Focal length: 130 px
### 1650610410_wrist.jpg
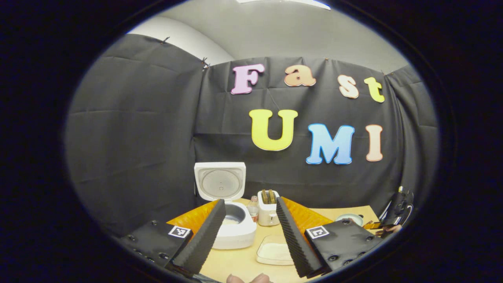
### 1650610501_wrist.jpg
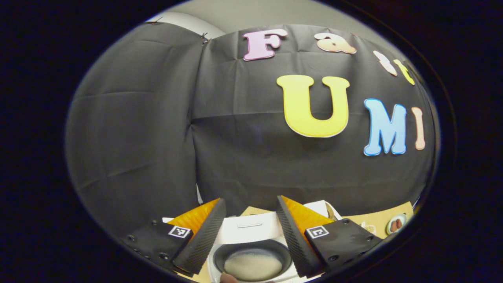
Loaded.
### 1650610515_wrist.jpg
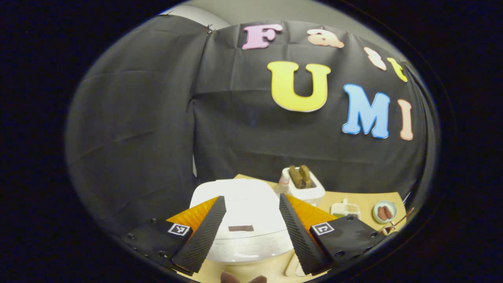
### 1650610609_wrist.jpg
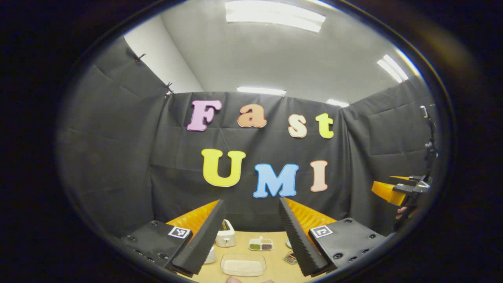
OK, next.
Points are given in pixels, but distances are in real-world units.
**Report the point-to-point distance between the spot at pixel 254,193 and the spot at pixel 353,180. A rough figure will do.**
851 mm

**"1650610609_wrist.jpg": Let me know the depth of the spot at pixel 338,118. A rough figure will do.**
1050 mm

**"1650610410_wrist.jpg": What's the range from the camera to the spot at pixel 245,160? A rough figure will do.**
964 mm

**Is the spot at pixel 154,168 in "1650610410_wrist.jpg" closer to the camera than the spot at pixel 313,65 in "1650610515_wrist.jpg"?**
Nope

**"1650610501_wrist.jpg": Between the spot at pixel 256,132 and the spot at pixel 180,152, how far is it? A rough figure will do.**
442 mm

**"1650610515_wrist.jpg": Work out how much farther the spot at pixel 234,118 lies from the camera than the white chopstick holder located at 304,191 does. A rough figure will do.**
336 mm

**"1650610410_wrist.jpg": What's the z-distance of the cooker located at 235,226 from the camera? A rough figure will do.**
403 mm

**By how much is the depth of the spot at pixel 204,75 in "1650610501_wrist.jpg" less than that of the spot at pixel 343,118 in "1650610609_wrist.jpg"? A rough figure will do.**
330 mm

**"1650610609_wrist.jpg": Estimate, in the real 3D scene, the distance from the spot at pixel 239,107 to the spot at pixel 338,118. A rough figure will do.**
1015 mm

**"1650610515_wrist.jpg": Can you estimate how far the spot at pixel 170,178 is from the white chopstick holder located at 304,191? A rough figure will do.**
771 mm

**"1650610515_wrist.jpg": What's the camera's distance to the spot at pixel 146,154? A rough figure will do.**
508 mm

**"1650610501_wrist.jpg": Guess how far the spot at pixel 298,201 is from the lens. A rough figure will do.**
579 mm

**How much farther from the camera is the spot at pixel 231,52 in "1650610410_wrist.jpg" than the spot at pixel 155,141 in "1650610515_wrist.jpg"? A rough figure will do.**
1718 mm

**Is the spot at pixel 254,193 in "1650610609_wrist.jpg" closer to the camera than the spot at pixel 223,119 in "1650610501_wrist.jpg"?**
Nope

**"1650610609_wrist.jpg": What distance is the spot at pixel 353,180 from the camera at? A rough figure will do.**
743 mm

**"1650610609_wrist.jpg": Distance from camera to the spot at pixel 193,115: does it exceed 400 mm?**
Yep

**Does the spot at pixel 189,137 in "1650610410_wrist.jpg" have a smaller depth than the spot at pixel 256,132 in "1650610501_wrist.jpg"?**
Nope

